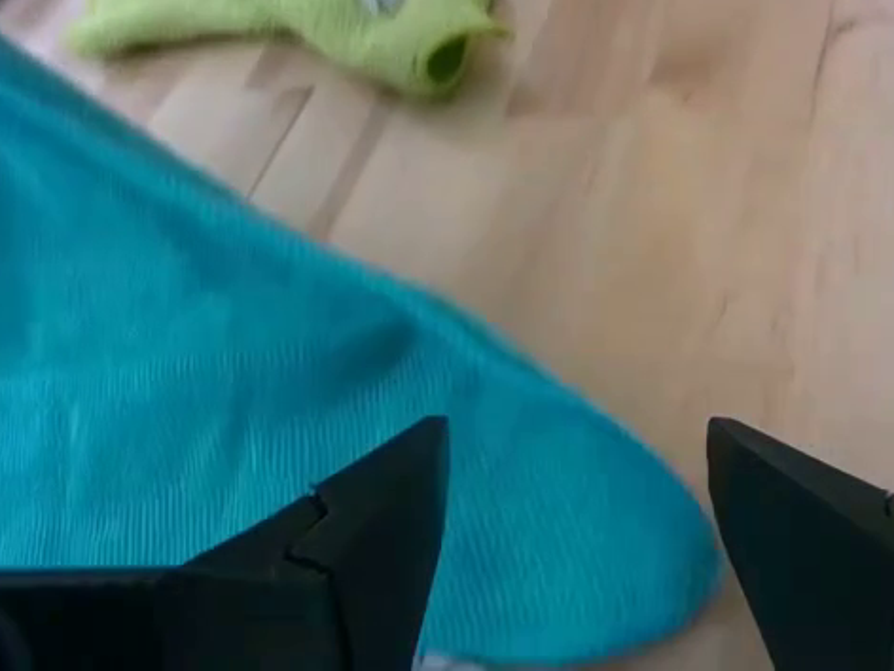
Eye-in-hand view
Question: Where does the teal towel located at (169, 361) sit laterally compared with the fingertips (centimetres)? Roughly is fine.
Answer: 11 centimetres left

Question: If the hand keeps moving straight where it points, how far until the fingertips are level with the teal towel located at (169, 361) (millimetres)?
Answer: Approx. 59 millimetres

